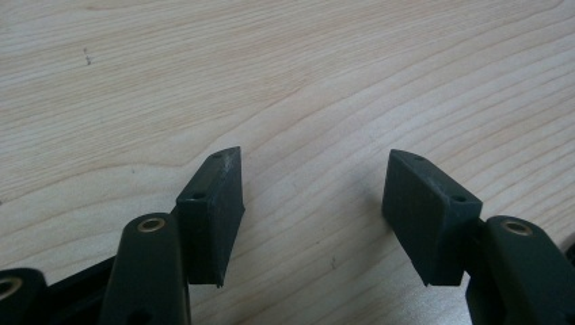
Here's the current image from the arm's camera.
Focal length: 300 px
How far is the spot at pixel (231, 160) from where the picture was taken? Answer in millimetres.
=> approximately 89 mm
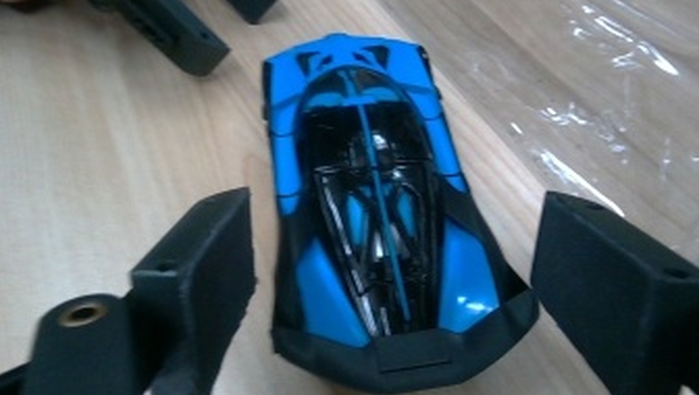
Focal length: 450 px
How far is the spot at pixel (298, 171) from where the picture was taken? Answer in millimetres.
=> approximately 144 mm
